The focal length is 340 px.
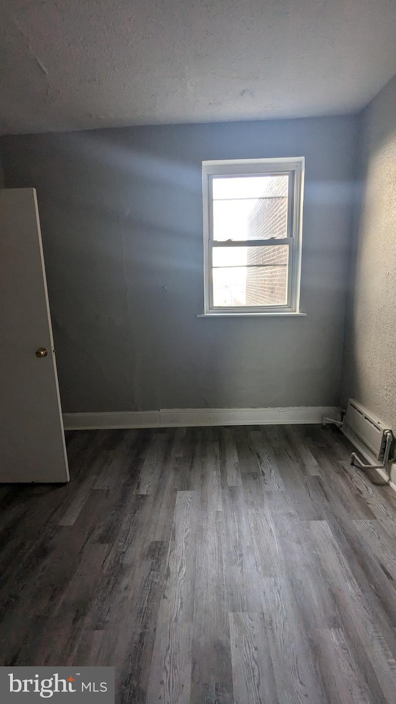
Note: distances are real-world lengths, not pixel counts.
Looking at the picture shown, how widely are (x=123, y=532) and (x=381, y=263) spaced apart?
233 cm

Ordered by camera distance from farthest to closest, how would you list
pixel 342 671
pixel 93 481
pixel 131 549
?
pixel 93 481 → pixel 131 549 → pixel 342 671

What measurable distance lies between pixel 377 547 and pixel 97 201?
2.96 meters

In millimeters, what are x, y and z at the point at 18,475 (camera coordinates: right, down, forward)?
(-1206, 831, 2260)

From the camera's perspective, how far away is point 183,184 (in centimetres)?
267

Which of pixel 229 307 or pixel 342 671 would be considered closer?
pixel 342 671

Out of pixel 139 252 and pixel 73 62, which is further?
pixel 139 252

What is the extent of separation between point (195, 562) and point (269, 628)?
0.43 meters

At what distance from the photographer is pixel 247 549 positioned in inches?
65.7

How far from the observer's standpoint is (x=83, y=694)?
111 cm

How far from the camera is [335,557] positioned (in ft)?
5.28

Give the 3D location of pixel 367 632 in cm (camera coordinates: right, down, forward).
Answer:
(64, 106, 127)

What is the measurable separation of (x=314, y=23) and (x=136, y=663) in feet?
9.12

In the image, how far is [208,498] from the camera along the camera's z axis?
2.06 metres

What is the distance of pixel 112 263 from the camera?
2814mm

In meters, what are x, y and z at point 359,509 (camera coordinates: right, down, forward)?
(0.93, 0.90, 1.93)

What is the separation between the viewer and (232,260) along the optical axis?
2.84 metres

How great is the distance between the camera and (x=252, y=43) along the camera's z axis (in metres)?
1.69

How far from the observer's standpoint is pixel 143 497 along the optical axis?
2.10 meters

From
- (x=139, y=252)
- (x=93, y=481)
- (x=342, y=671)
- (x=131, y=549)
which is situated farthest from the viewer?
(x=139, y=252)

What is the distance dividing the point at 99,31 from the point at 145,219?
4.05 feet

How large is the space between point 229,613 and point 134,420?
1898 mm
